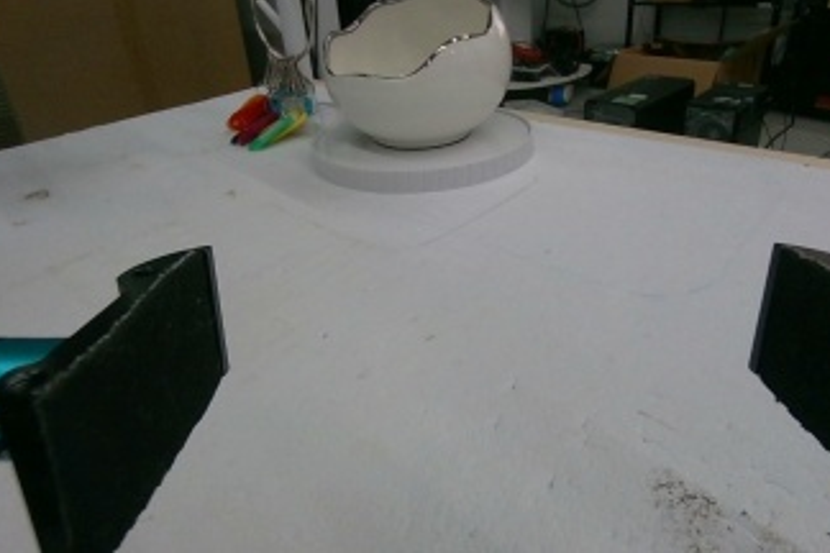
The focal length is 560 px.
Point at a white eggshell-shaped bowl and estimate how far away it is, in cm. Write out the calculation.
Position in the image: (444, 67)
Endpoints: (341, 109), (504, 28)
Size in the image = sqrt((504 - 341)**2 + (109 - 28)**2) = 182 px
Physical size ~ 12.0 cm
Depth = focal length * physical size / size in the image = 560 * 12.0 / 182 = 36.9 cm
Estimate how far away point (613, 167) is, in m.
0.37
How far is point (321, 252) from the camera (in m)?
0.30
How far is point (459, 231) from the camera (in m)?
0.31
